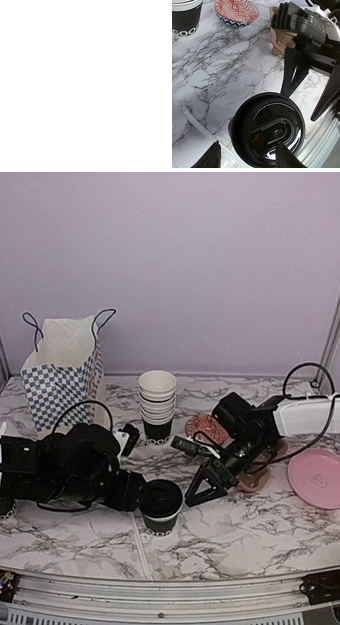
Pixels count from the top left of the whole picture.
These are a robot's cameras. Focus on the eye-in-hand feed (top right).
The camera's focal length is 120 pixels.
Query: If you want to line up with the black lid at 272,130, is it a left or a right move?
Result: right
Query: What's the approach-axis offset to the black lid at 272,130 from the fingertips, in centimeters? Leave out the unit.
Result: 2.0
